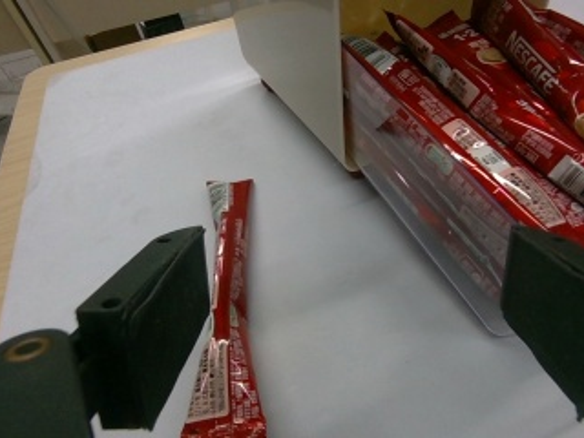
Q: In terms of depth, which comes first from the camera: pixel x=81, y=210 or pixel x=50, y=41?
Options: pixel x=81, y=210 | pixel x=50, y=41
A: pixel x=81, y=210
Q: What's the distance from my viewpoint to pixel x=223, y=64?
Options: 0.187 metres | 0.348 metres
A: 0.348 metres
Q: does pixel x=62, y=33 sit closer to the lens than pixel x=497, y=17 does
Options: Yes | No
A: No
